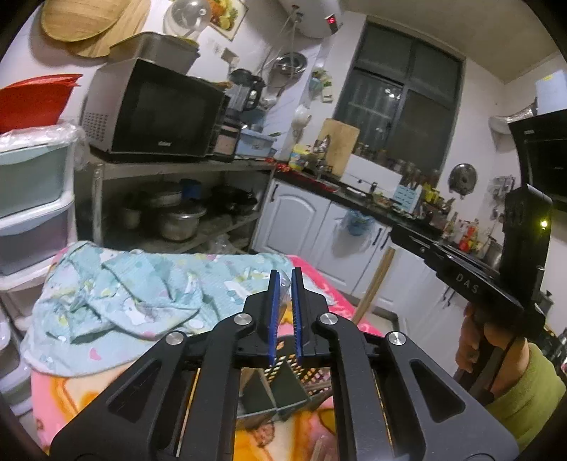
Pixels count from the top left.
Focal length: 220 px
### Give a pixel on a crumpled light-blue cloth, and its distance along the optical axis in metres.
(135, 298), 0.334 meters

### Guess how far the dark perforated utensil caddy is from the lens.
Looking through the camera, the dark perforated utensil caddy is about 0.255 meters away.

